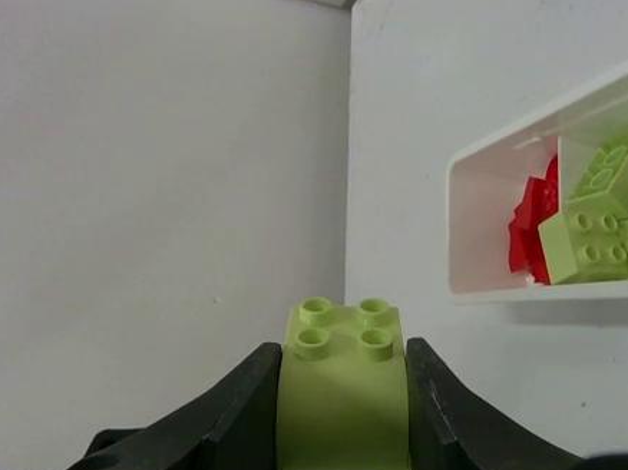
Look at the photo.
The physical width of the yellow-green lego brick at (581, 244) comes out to 0.036 meters.
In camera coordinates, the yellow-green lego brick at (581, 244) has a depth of 0.262 meters.
